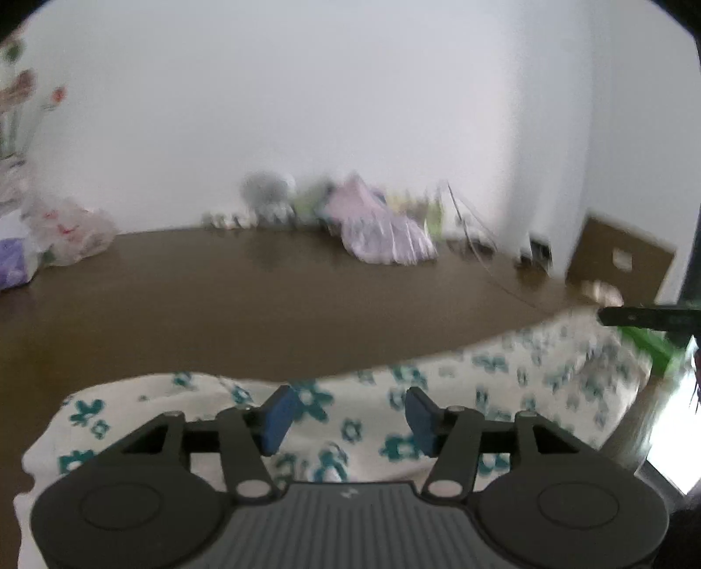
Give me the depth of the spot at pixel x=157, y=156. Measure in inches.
Its depth is about 22.0 inches.
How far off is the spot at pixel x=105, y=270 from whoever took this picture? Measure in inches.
I'd estimate 13.6 inches.
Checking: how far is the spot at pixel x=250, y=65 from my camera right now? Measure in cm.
Depth: 54.1 centimetres.
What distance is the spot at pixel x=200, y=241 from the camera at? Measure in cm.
About 47.6 centimetres.
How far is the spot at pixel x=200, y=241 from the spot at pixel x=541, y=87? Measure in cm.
Estimated: 117.4 centimetres.
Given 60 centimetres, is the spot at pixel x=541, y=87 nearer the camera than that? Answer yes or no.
no
